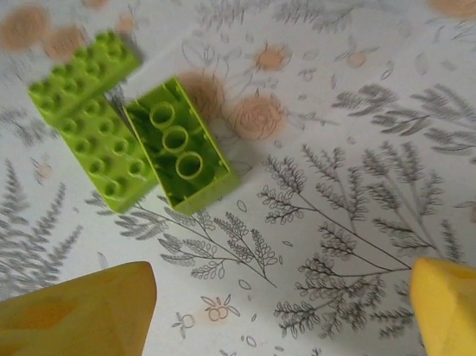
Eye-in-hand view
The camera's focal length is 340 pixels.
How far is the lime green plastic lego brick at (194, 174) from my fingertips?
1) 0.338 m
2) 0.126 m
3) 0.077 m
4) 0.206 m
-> 3)
